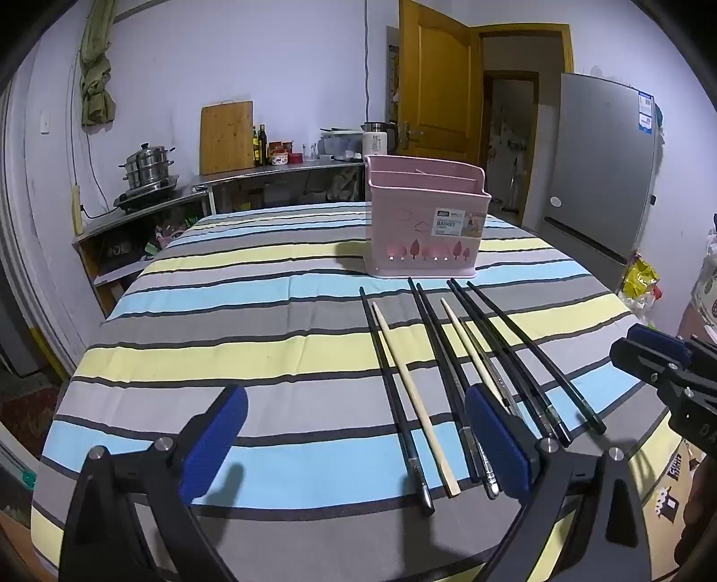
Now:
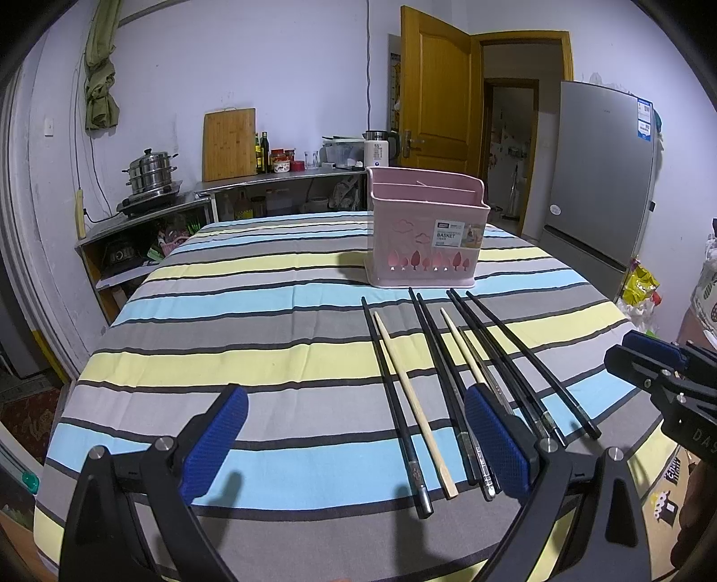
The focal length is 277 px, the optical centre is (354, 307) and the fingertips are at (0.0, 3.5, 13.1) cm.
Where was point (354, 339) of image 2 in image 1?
[352, 330]
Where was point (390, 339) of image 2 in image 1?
[389, 330]
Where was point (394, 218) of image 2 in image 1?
[392, 207]
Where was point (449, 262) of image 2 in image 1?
[449, 251]
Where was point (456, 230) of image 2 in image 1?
[456, 218]
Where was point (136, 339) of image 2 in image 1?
[129, 333]
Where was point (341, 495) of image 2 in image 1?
[338, 494]
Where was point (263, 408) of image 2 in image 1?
[257, 402]
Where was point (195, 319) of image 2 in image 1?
[189, 312]
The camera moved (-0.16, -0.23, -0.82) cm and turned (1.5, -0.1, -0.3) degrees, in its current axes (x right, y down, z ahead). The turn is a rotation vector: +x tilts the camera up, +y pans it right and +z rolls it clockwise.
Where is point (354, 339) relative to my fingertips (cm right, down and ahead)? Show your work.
Same point in image 1: (352, 330)
Lens distortion: small
With the camera's turn undone = (352, 330) rotated by (-1.5, 0.1, 0.3) degrees = (352, 337)
Disparity in x = 352 - 354 = -2 px, too small to triangulate
Estimated depth ≈ 25.6 cm
Right of the camera = (x - centre x) × depth / focal length = (354 - 354) × 25.6 / 277 = 0.0 cm
Down from the camera = (y - centre y) × depth / focal length = (339 - 307) × 25.6 / 277 = 3.0 cm
Offset = (right, down, depth) - fingertips = (0.0, 3.0, 25.6) - (0.0, 3.5, 13.1) = (0.0, -0.5, 12.5) cm
If I closed now, would that point be between the fingertips? no
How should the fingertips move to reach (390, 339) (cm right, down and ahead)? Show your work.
Same point in image 1: (389, 330)
Lens distortion: small
With the camera's turn undone = (389, 330) rotated by (-1.5, 0.1, 0.3) degrees = (389, 338)
Disparity in x = 389 - 390 = -1 px, too small to triangulate
Estimated depth ≈ 25.4 cm
Right of the camera = (x - centre x) × depth / focal length = (390 - 354) × 25.4 / 277 = 3.3 cm
Down from the camera = (y - centre y) × depth / focal length = (339 - 307) × 25.4 / 277 = 2.9 cm
Offset = (right, down, depth) - fingertips = (3.3, 2.9, 25.4) - (0.0, 3.5, 13.1) = (3.3, -0.6, 12.3) cm
If I closed now, would that point be between the fingertips? no
